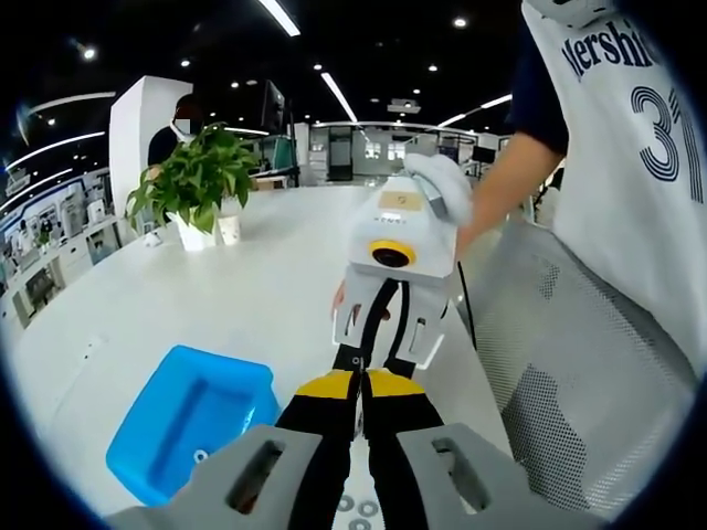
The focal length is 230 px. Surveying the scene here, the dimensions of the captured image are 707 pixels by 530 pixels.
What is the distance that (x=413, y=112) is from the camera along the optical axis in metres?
4.408

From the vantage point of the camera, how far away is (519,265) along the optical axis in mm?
264

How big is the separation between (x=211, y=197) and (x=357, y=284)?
0.492m

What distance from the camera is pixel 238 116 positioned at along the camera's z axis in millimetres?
3965

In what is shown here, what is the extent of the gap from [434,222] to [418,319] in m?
0.074

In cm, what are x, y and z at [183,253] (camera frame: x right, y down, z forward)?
(-49.8, -3.7, 53.5)

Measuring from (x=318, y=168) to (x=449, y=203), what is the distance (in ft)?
17.504

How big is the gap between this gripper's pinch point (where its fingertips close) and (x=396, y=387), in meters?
0.029

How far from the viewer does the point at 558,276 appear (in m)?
0.201

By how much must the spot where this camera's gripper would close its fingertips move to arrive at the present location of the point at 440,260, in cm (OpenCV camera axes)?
(4.8, -6.3, 2.4)

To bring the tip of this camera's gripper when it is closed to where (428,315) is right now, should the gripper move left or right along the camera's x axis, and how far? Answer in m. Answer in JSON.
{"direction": "right", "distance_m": 0.048}

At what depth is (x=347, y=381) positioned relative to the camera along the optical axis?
0.330 ft

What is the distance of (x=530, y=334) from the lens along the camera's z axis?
0.217m

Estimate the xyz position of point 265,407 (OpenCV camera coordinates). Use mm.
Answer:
(-78, 121, 162)

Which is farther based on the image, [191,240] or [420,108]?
[420,108]

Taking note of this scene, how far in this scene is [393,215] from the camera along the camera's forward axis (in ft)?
0.412

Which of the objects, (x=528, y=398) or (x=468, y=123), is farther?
(x=468, y=123)

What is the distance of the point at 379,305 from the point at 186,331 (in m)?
0.293

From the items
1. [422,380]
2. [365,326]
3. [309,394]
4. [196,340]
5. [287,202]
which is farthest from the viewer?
[287,202]

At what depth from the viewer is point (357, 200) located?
44.15 inches

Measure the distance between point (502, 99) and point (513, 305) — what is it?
4.732 meters

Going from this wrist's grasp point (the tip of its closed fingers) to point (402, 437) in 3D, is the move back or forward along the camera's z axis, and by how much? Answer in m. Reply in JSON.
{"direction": "back", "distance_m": 0.064}

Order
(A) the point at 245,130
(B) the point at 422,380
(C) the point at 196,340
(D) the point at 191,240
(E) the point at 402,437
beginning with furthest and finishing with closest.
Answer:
(A) the point at 245,130 → (D) the point at 191,240 → (C) the point at 196,340 → (B) the point at 422,380 → (E) the point at 402,437

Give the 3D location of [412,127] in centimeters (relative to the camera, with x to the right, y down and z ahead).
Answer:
(127.0, -320.5, 460.0)

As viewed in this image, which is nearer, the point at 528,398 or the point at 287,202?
the point at 528,398

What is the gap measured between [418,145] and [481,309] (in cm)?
541.7

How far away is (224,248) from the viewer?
21.83 inches
